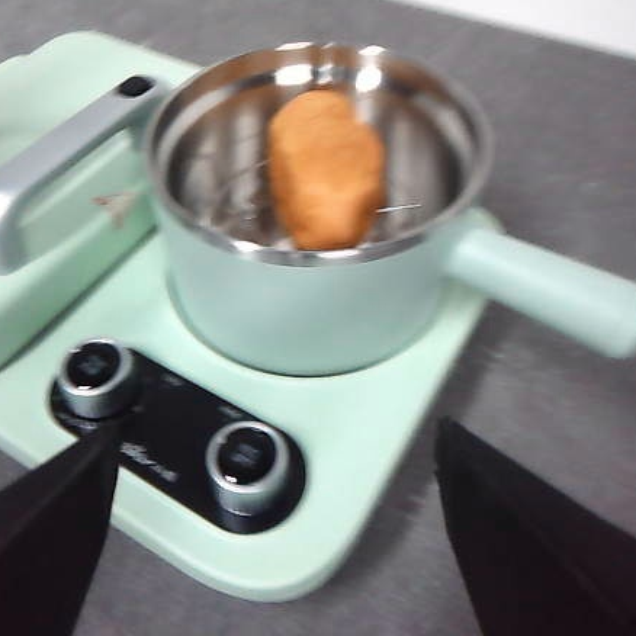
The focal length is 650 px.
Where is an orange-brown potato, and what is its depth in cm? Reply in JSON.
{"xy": [324, 169], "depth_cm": 29.4}
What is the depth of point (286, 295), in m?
0.27
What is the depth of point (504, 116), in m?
0.54
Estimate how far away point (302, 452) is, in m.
0.29
